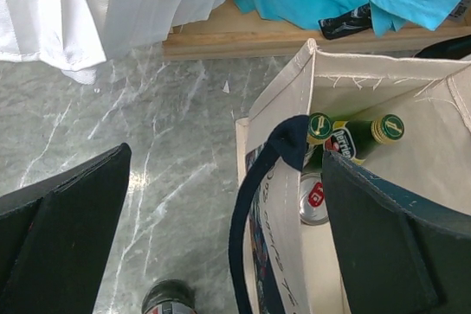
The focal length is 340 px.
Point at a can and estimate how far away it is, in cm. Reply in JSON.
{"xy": [313, 214], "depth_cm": 33.4}
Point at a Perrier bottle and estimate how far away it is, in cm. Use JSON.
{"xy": [356, 137], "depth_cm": 35.4}
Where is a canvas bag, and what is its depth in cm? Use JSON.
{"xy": [444, 105], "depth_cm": 29.1}
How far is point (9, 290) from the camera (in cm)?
7.3
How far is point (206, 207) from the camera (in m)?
0.444
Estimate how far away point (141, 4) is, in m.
0.242
